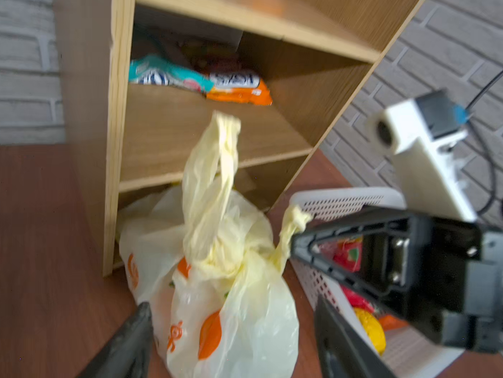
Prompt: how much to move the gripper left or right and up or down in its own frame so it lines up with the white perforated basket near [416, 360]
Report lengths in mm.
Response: right 233 millimeters; down 246 millimeters

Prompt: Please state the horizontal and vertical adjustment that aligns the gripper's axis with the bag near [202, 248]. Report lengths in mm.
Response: left 21 millimeters; down 27 millimeters

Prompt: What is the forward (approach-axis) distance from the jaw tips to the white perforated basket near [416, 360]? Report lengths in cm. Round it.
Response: 11 centimeters

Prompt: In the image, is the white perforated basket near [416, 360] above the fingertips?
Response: no

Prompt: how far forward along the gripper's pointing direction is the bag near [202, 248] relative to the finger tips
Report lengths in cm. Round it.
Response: 6 centimeters

